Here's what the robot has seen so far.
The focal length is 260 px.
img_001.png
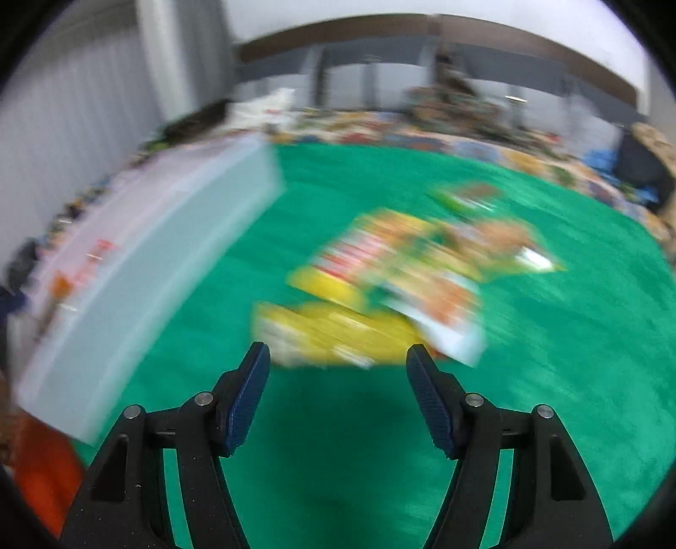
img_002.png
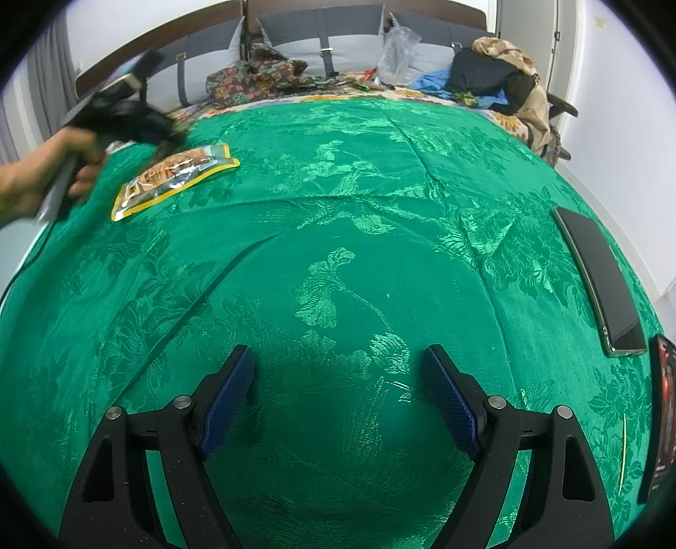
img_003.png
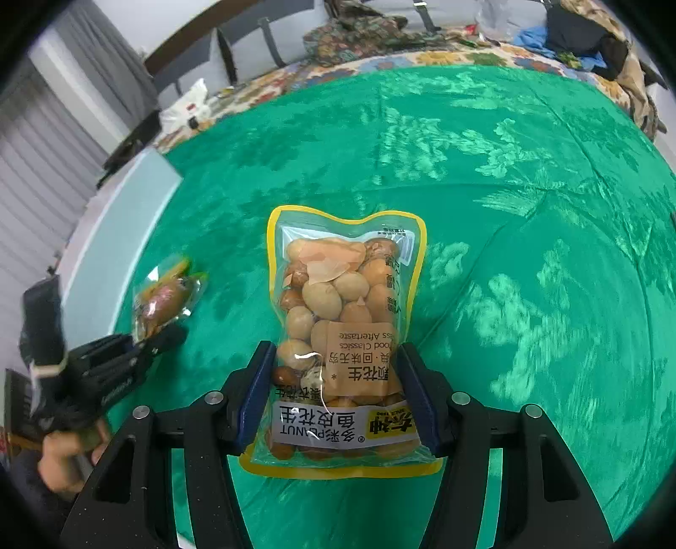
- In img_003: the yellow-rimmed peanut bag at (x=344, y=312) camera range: 11 centimetres
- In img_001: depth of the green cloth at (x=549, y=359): 16 centimetres
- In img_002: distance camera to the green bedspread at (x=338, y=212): 19 centimetres
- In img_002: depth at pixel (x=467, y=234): 17 centimetres
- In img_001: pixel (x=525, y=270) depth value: 23 centimetres
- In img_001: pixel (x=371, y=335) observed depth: 19 centimetres
